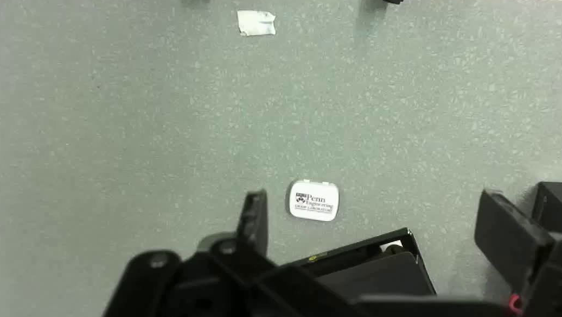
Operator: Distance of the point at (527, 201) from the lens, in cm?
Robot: About 45.5 cm from the camera.
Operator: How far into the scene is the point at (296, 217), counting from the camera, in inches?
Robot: About 20.2 in.
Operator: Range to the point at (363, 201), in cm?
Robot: Around 49.1 cm.
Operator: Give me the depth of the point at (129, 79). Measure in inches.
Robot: It's roughly 19.1 in from the lens.
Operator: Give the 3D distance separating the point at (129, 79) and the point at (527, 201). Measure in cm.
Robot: Estimated: 49.1 cm.
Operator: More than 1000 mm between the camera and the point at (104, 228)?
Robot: No.
